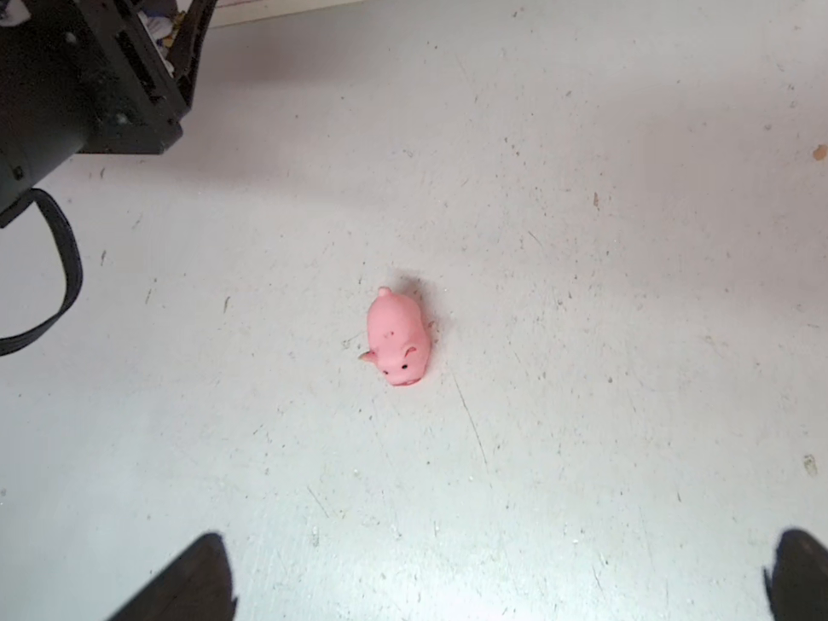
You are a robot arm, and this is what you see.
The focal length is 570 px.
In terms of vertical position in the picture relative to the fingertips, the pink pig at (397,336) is further up.
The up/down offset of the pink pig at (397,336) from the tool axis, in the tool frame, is 9.4 cm down.
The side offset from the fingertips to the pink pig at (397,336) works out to 5.6 cm to the left.
